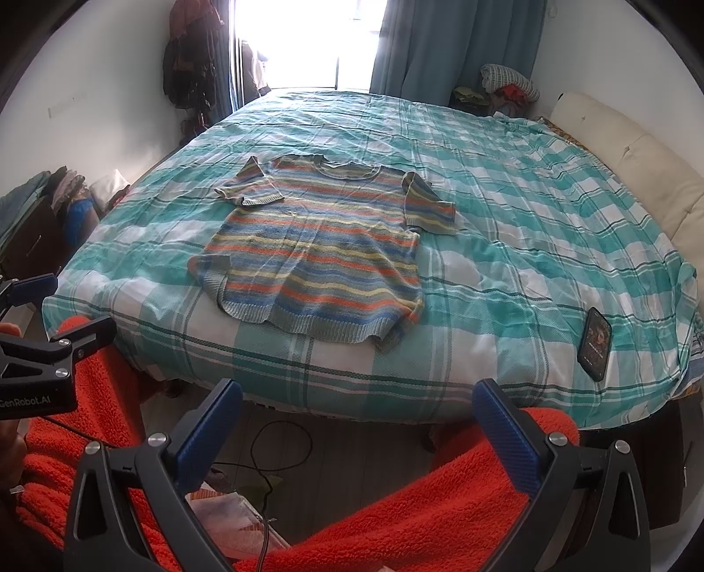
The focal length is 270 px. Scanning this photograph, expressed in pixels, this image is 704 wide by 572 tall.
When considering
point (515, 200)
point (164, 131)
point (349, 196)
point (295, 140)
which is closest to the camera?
point (349, 196)

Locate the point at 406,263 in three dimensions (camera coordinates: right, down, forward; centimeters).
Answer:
(8.3, -6.0, 42.4)

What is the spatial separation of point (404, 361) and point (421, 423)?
0.119 metres

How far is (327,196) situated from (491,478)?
56.3 centimetres

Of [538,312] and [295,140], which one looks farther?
[295,140]

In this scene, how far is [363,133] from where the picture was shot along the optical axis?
832mm

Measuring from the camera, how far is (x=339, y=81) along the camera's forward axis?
225.4 cm

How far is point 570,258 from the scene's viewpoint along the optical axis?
1.678 feet

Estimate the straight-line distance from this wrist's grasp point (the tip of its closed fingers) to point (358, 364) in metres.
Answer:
0.199

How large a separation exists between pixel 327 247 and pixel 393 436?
576 millimetres

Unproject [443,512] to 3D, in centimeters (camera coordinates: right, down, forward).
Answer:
(7.8, 18.4, 17.5)

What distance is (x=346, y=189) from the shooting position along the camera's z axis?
0.569 m

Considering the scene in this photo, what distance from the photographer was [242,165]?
2.078ft

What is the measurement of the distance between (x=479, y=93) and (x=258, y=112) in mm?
2003

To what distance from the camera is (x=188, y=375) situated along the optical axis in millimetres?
349

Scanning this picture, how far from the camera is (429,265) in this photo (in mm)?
429

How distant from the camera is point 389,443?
2.291 ft

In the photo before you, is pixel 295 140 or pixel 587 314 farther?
pixel 295 140

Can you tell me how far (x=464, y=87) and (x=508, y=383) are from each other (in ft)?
8.469

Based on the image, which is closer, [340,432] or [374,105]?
[340,432]

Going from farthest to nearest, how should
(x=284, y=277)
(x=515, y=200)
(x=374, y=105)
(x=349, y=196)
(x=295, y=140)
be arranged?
1. (x=374, y=105)
2. (x=295, y=140)
3. (x=515, y=200)
4. (x=349, y=196)
5. (x=284, y=277)

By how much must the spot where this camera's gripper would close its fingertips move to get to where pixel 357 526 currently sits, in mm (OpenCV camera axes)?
(2, 176, 62)

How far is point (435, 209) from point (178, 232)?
0.530 m

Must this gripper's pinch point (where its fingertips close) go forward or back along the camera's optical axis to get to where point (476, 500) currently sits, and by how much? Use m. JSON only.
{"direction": "forward", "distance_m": 0.043}

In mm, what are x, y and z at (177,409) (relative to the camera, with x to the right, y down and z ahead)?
(-557, 341, 675)

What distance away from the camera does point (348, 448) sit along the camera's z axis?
682 mm

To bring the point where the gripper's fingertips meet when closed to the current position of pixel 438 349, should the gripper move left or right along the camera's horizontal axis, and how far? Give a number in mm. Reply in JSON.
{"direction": "right", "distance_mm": 107}
